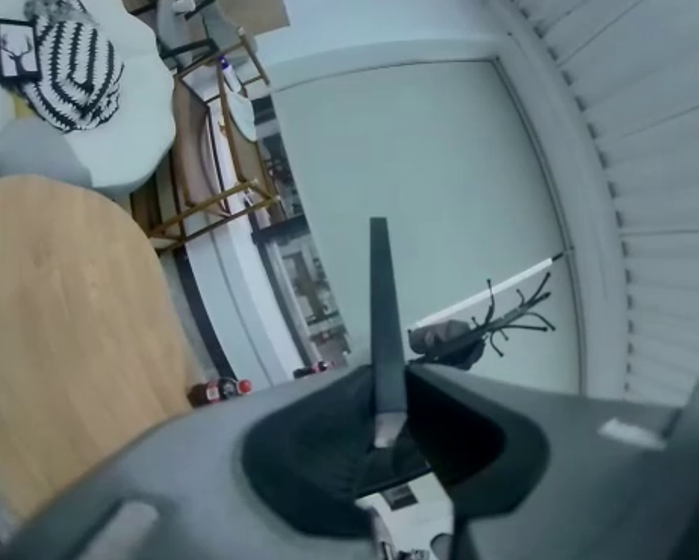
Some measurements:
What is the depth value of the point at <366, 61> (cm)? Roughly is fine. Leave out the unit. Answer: 107
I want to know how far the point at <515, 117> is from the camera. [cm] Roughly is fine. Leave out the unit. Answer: 116
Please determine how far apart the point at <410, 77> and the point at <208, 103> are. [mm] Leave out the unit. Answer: 1252
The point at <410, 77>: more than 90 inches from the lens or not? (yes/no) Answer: No.
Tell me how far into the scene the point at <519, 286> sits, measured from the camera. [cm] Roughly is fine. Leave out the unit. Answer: 131
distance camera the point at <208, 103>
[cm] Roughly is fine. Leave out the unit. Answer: 88
